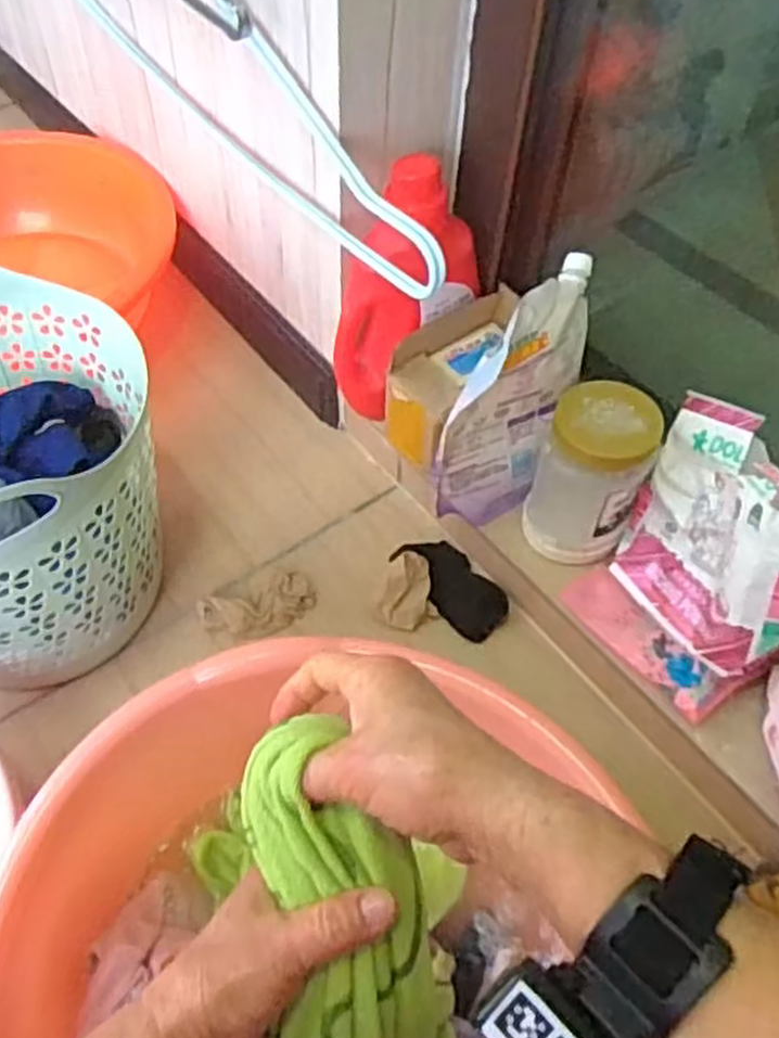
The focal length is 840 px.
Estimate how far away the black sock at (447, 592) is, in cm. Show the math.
Edge pixels: (404, 543), (493, 633)
True span ≈ 13.4 cm
Apparent span = √((493 - 404)² + (633 - 543)²) = 127 px
Distance = focal length × true span / apparent span = 840 × 13.4 / 127 = 88.6 cm
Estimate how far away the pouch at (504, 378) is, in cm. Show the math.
Edge pixels: (580, 251), (460, 517)
True span ≈ 28.4 cm
Apparent span = √((580 - 460)² + (517 - 251)²) = 292 px
Distance = focal length × true span / apparent span = 840 × 28.4 / 292 = 81.7 cm
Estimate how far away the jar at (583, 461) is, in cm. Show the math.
Edge pixels: (627, 383), (557, 562)
True span ≈ 18.7 cm
Apparent span = √((627 - 557)² + (562 - 383)²) = 192 px
Distance = focal length × true span / apparent span = 840 × 18.7 / 192 = 81.8 cm
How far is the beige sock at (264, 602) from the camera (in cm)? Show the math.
Edge pixels: (204, 629), (314, 586)
True span ≈ 12.8 cm
Apparent span = √((314 - 204)² + (629 - 586)²) = 118 px
Distance = focal length × true span / apparent span = 840 × 12.8 / 118 = 91.1 cm
